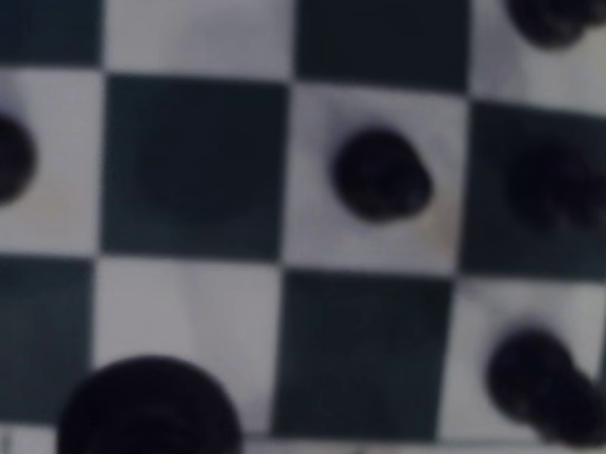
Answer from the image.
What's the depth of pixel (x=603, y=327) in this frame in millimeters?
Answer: 220
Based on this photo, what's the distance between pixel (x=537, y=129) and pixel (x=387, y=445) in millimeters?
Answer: 76
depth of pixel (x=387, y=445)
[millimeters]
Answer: 219
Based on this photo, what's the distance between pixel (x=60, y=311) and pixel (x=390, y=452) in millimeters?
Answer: 77
